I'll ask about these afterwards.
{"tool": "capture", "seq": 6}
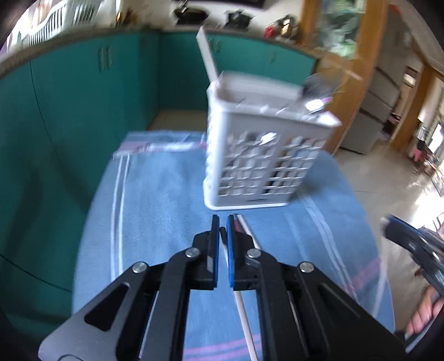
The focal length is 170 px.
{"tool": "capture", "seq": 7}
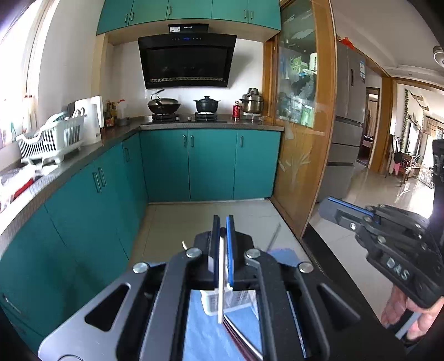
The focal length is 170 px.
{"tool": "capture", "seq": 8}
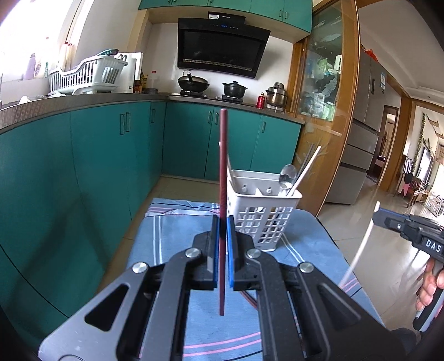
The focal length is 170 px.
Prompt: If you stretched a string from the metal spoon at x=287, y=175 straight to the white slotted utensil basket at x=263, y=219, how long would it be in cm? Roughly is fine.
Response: 11

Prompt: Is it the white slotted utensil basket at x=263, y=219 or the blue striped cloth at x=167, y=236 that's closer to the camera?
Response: white slotted utensil basket

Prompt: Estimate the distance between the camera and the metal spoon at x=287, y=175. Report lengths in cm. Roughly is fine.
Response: 34

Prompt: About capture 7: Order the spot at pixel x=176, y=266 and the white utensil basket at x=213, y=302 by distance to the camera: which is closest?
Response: spot at pixel x=176, y=266

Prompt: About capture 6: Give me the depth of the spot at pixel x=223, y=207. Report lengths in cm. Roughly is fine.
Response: 24

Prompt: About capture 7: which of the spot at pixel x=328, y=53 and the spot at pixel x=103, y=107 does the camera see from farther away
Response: spot at pixel x=103, y=107

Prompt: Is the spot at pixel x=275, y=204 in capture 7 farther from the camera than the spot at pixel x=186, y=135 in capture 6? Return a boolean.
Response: true

